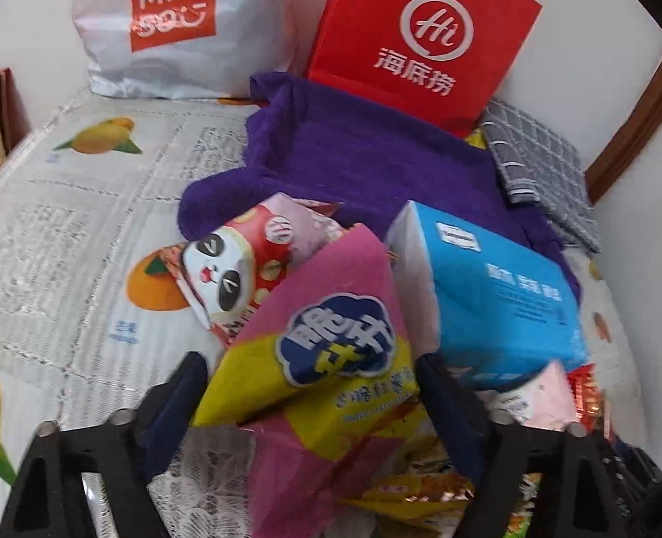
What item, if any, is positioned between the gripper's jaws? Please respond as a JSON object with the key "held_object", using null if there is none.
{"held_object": "pink and yellow snack packet"}
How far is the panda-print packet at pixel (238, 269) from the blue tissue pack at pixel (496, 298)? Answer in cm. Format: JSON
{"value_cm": 11.9}
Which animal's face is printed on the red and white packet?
A panda's face
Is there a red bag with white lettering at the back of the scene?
Yes, a red bag with white lettering stands at the back.
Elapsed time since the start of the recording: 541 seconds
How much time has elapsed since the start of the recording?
541 seconds
